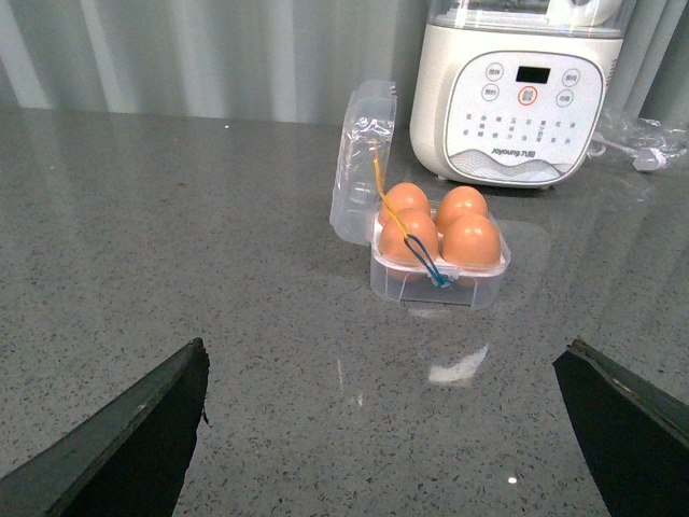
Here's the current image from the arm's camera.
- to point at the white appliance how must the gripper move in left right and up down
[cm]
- 15.9cm right, then 2.3cm up.
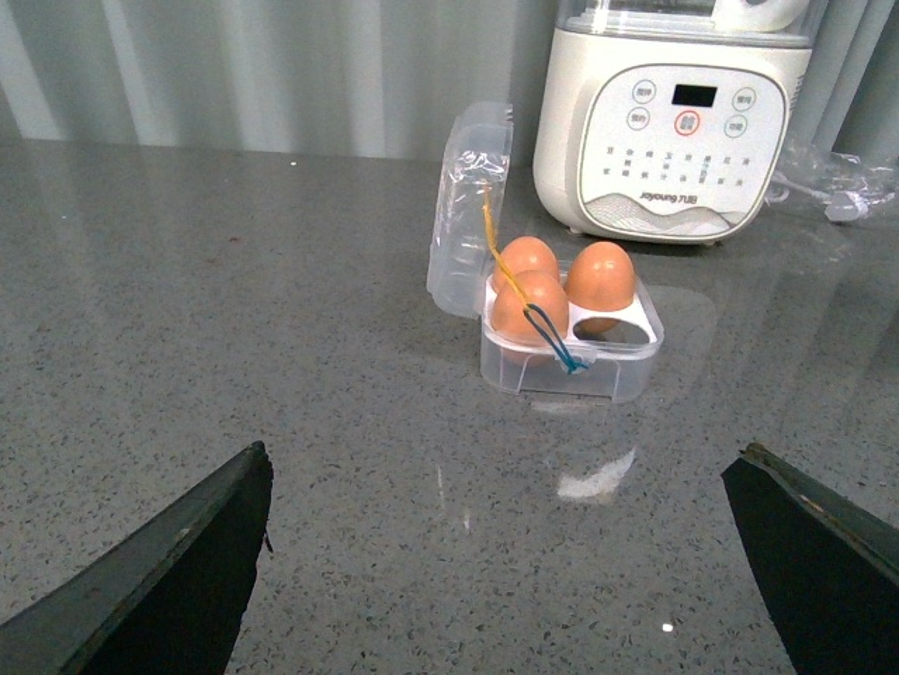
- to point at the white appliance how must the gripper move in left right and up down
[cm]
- 15.7cm right, then 2.2cm up.
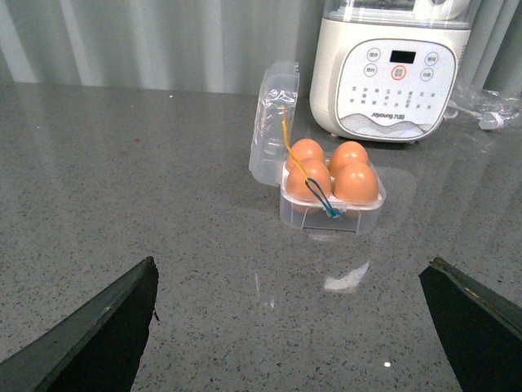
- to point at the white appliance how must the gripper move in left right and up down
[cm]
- 15.8cm right, then 2.0cm up.
